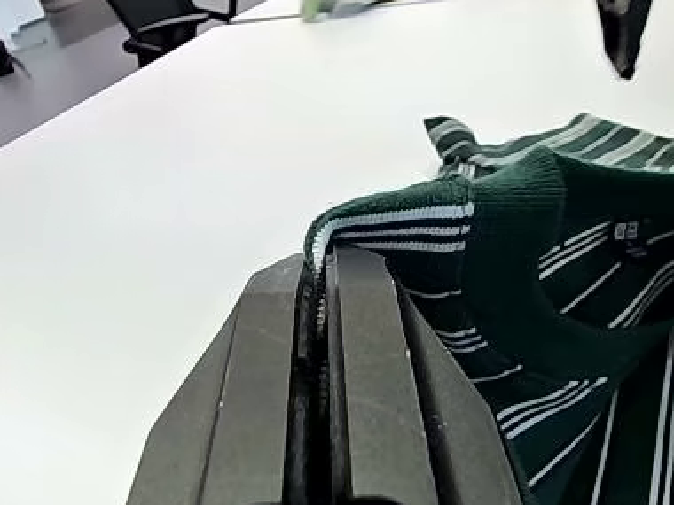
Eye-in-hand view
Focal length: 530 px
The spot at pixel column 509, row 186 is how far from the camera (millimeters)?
109 mm
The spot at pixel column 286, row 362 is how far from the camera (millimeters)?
67 mm
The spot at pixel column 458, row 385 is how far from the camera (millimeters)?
67 mm
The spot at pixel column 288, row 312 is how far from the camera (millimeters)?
75 mm
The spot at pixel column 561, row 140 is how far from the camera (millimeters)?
359 mm
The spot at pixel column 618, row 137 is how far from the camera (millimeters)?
355 mm
